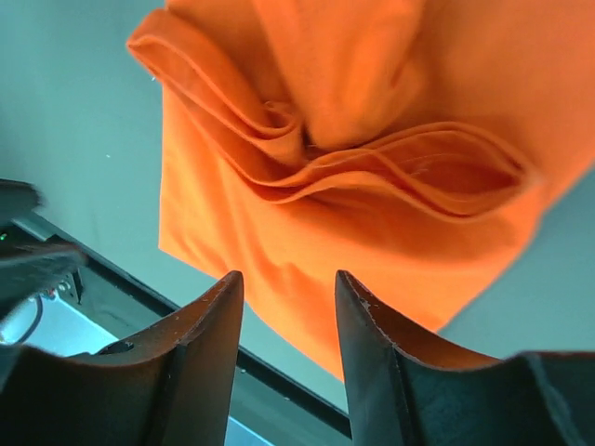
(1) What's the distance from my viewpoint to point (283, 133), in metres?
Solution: 0.153
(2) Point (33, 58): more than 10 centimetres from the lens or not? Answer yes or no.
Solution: Yes.
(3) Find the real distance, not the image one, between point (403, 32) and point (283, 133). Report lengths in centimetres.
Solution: 5.9
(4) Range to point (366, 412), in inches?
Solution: 3.4
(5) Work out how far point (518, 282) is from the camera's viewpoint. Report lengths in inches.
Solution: 7.4
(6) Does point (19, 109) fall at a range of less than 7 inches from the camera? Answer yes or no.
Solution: No.
